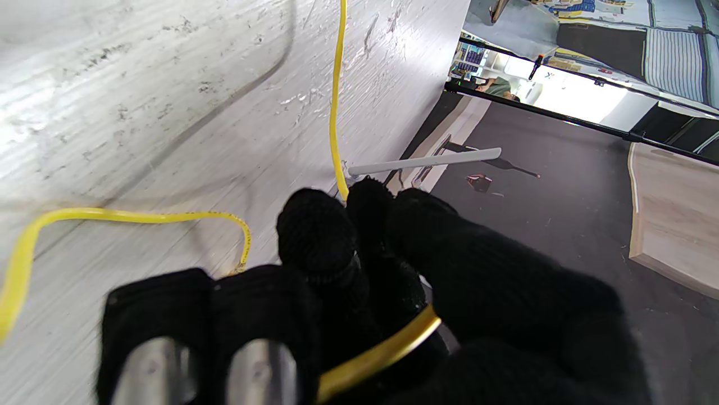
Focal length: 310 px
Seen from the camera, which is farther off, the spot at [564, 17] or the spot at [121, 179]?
When the spot at [564, 17] and the spot at [121, 179] are compared by camera distance, the farther is the spot at [564, 17].
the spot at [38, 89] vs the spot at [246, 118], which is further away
Given the spot at [38, 89] and the spot at [246, 118], the farther one from the lens is the spot at [246, 118].
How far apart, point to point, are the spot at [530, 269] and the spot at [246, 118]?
Measured in 3D, the distance from the spot at [530, 269] to the spot at [246, 118] is 20.4 cm.
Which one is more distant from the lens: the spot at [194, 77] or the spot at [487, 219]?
Of the spot at [194, 77] and the spot at [487, 219], the one sitting further away is the spot at [487, 219].
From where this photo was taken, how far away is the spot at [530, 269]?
The camera depth at the spot at [530, 269] is 6.0 cm.
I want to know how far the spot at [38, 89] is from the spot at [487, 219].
The vector from the spot at [38, 89] to the spot at [487, 219] has a length of 74.8 cm.
